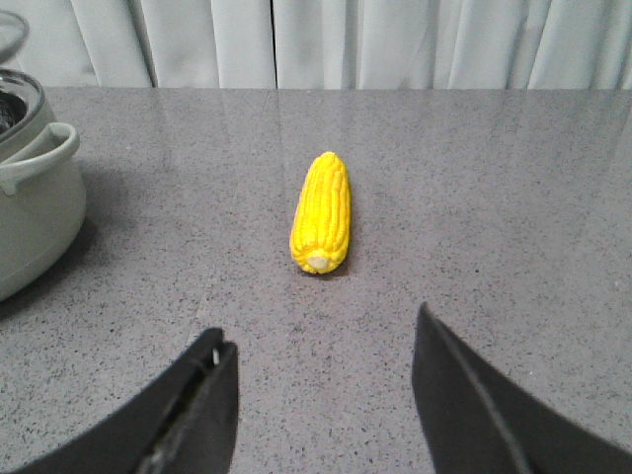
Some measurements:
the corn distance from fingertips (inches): 11
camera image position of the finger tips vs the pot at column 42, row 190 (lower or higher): lower
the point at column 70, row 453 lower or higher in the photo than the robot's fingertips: lower
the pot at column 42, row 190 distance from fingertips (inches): 14
